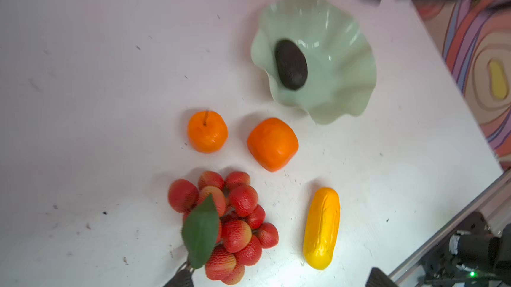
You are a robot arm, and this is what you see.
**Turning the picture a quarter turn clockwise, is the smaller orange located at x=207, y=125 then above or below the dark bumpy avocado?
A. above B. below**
A. above

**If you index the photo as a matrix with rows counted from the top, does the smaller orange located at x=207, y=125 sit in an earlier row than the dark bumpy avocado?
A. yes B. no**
B. no

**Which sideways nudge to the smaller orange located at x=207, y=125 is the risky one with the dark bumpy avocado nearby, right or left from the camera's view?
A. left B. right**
B. right

